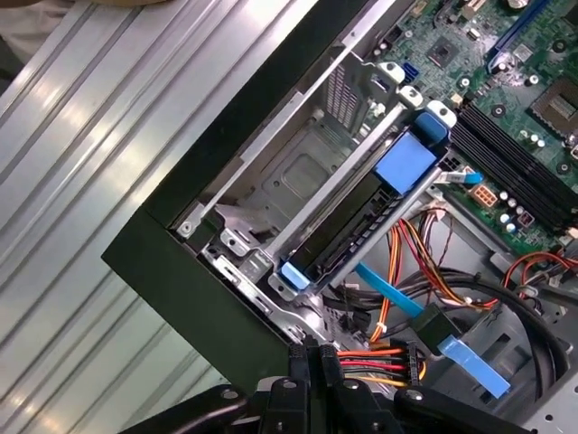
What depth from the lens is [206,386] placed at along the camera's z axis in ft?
1.19

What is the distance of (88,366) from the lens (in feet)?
1.22

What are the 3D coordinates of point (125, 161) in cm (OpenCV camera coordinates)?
(-16.7, -6.2, 36.5)

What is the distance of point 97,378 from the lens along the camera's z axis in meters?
0.37

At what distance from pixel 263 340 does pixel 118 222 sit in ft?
0.85

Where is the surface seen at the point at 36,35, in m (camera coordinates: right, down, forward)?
(-0.269, -0.198, 0.376)

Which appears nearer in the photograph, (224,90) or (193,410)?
(193,410)

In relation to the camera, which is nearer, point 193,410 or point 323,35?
point 193,410

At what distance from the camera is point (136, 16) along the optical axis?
362 mm

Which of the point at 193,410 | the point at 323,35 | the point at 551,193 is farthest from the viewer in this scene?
the point at 551,193

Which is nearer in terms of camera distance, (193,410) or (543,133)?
(193,410)

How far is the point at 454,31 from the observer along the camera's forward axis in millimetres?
315

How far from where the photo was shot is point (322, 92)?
28.2cm

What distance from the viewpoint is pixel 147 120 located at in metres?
0.36

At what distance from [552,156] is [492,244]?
91 millimetres

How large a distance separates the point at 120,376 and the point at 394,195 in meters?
0.34

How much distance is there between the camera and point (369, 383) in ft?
0.53

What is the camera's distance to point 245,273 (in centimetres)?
19.4

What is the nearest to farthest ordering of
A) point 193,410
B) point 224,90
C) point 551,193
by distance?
point 193,410 → point 551,193 → point 224,90

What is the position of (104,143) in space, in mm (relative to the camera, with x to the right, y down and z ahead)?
(-191, -81, 366)

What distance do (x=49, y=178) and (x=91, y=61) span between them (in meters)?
0.13

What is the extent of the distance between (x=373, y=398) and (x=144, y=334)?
0.32m

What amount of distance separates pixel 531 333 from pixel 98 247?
390 mm
